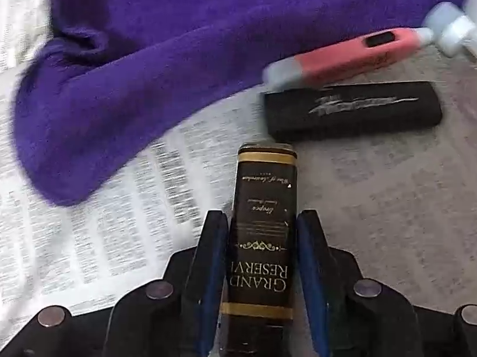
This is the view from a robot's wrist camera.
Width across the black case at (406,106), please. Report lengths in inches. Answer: Approximately 0.8 in.
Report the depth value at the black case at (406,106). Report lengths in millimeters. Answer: That's 142 mm.
